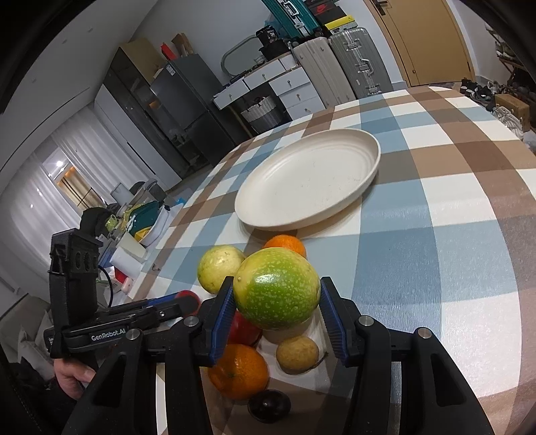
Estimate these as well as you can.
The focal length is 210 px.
Input: Treated as a south-up map, would the orange at (239, 375) lie to the south of the big green-yellow mottled fruit at (276, 286)?
Output: no
Input: Were the photo printed and hung upside down on a wall, which of the big green-yellow mottled fruit at (276, 286) or the orange at (239, 375) would be seen nearer the floor?
Output: the big green-yellow mottled fruit
